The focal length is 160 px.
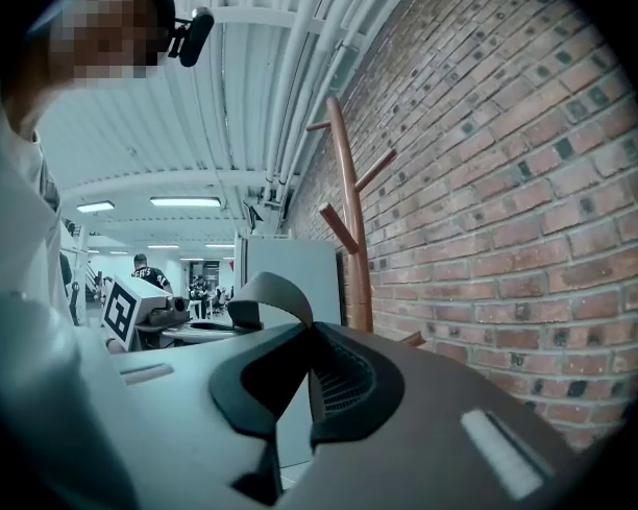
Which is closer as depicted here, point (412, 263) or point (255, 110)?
point (412, 263)

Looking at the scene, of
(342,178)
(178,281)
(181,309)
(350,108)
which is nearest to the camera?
(181,309)

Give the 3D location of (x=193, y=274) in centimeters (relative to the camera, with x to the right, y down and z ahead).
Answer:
(-374.6, 61.5, 393.1)

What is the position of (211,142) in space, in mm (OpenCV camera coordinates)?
(-1330, -1384, 1441)

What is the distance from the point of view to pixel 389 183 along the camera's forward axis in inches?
22.40

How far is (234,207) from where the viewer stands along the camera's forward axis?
2987 mm

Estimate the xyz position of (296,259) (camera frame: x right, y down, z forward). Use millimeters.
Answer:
(-116, 22, 809)

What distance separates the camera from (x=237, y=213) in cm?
327.2

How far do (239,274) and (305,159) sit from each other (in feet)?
5.349

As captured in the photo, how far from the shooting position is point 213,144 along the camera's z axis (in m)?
1.484

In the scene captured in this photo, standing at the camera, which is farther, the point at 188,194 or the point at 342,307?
the point at 188,194

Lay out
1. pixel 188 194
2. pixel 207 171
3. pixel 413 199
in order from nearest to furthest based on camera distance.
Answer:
1. pixel 413 199
2. pixel 207 171
3. pixel 188 194

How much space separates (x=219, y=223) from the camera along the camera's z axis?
138.64 inches

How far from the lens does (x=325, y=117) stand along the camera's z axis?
1.113 m

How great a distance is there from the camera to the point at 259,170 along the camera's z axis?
213.0 centimetres

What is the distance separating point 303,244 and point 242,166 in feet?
6.514

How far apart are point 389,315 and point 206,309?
5488 mm

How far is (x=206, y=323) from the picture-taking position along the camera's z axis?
0.176 metres

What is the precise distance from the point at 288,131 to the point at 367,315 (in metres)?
2.019

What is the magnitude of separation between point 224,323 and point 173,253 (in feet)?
18.910

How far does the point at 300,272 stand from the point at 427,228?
59.9 centimetres

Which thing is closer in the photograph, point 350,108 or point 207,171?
point 350,108

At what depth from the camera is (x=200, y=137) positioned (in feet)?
4.345
